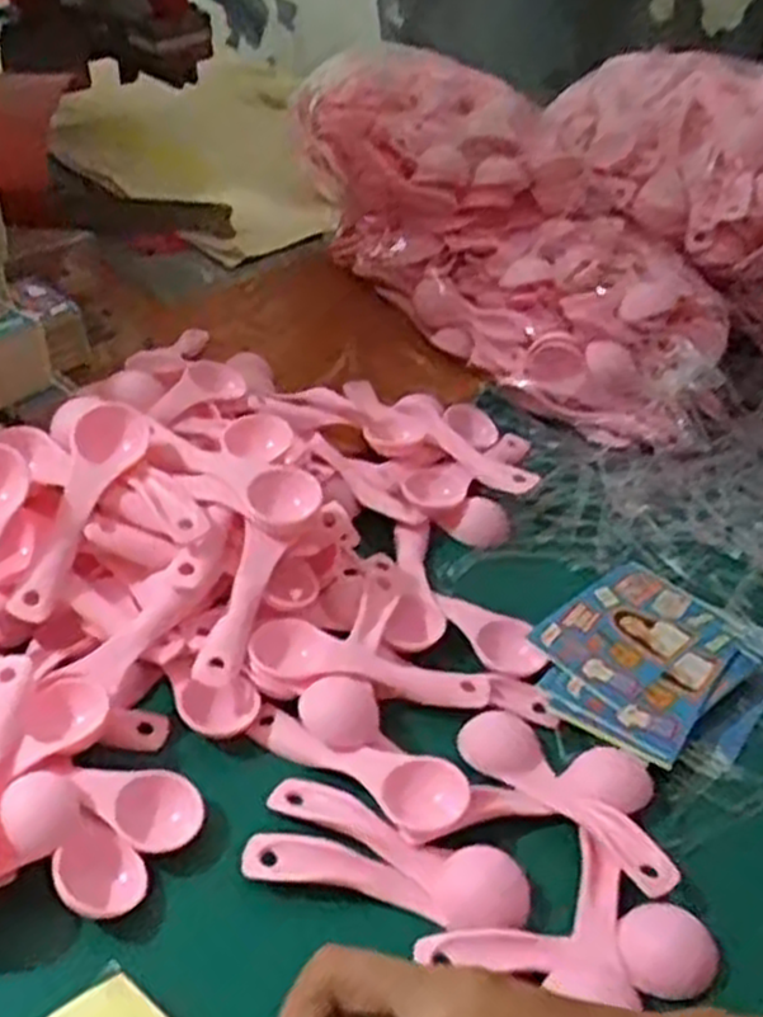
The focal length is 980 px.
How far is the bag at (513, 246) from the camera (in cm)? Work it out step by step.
Opposite edges: (301, 86), (687, 417)
Physical size parallel to the image plane ≈ 36.7 cm
Size in pixels = √((687 - 301)² + (417 - 86)²) = 508 px
Distance from the camera = focal length × physical size / size in pixels = 980 × 36.7 / 508 = 70.8 cm
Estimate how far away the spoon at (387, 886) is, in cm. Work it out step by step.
Opposite edges: (242, 873), (531, 892)
Physical size parallel to the image plane ≈ 11.6 cm
Size in pixels = √((531 - 242)² + (892 - 873)²) = 290 px
Distance from the camera = focal length × physical size / size in pixels = 980 × 11.6 / 290 = 39.2 cm
